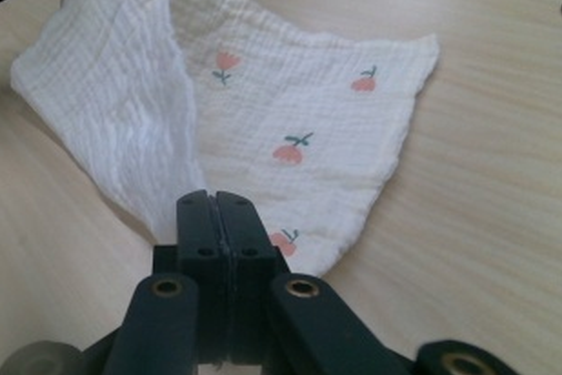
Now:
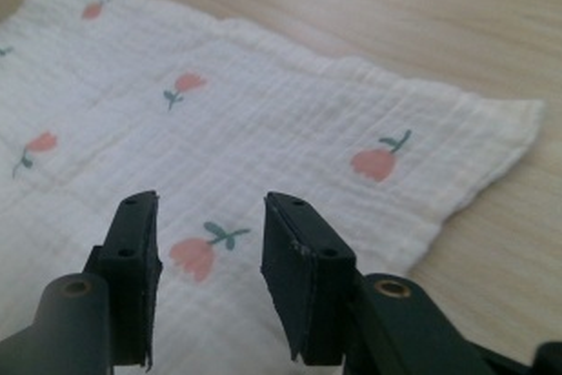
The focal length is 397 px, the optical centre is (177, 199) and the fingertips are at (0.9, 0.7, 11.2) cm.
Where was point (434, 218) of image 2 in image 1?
[373, 183]
